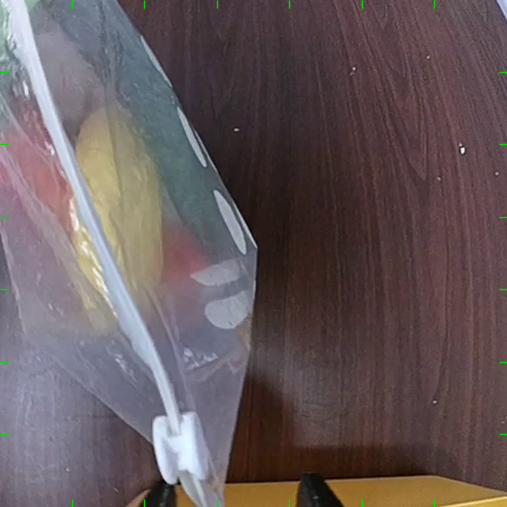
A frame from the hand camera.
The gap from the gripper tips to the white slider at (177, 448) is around 1.1 inches.
